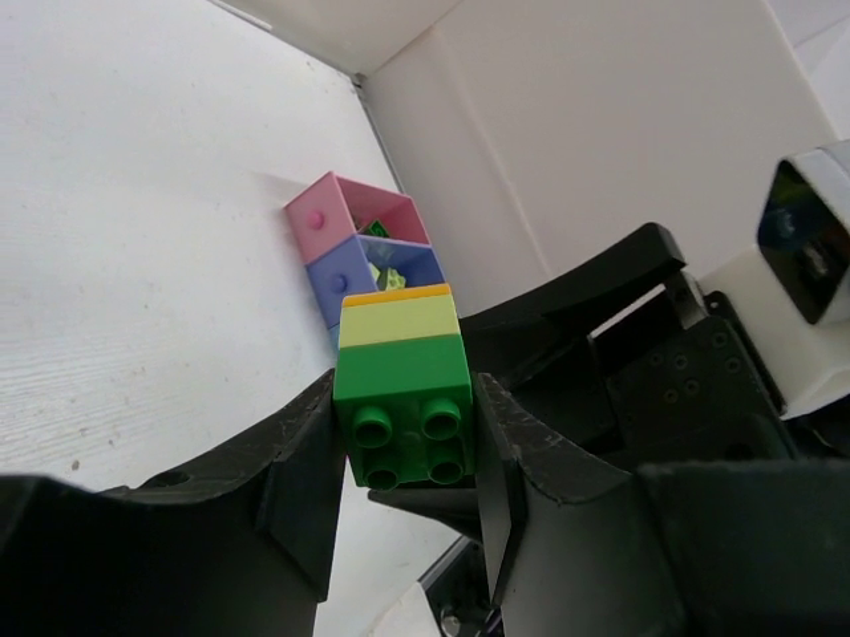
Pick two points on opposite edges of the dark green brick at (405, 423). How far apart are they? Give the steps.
True size ≈ 3.8 cm
Edges: (396, 341), (412, 481)
Size in the image = sqrt((412 - 396)^2 + (481 - 341)^2) = 141 px
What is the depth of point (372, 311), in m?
0.147
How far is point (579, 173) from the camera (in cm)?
78.8
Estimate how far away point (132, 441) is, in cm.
34.3
